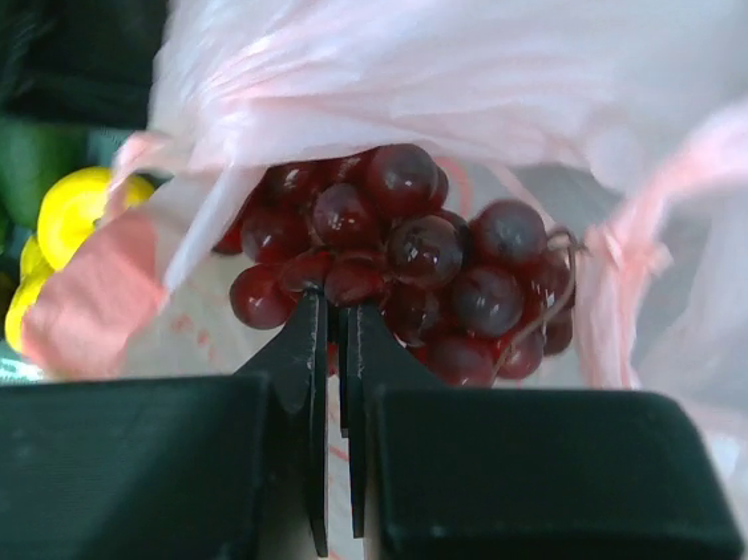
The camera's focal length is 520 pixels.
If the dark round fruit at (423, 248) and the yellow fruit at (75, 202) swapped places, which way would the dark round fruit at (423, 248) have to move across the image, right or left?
left
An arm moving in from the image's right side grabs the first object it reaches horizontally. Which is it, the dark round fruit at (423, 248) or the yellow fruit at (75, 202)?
the dark round fruit
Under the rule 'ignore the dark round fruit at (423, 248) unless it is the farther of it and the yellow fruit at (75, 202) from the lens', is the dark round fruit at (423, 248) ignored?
yes
